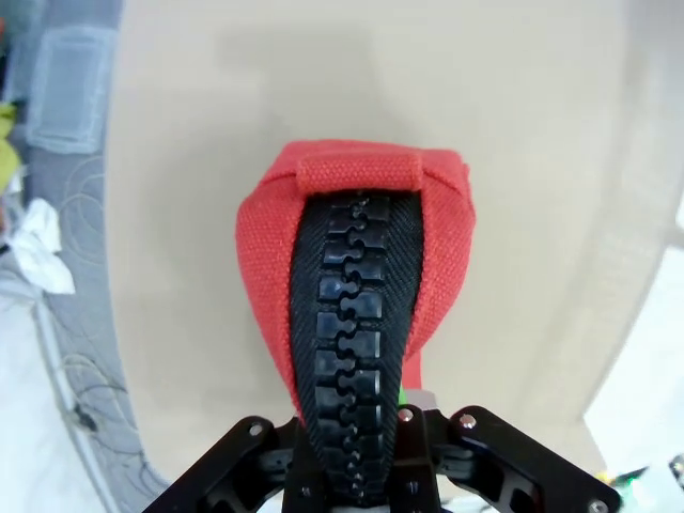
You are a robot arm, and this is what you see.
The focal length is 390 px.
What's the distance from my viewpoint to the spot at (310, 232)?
8.4 cm

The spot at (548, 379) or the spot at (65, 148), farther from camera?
the spot at (65, 148)

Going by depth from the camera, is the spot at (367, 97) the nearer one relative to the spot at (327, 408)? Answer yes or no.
no

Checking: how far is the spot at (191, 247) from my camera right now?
22.9 cm

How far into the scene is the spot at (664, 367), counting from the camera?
31.2 cm

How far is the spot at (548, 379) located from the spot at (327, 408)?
29.4 cm

